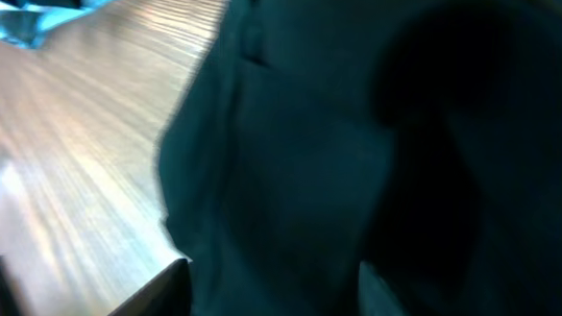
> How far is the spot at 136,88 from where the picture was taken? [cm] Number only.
28.1
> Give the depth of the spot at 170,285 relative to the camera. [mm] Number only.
75
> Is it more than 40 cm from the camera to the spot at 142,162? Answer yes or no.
No
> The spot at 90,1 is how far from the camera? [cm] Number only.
31.7
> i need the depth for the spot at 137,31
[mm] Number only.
286
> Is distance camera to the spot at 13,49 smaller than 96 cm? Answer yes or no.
Yes
